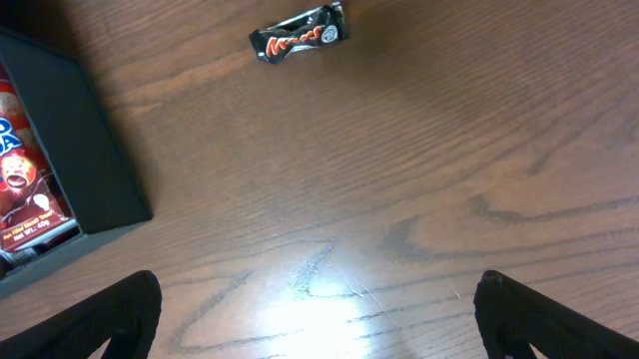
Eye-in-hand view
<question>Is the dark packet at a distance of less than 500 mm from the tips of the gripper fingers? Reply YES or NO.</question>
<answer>YES</answer>
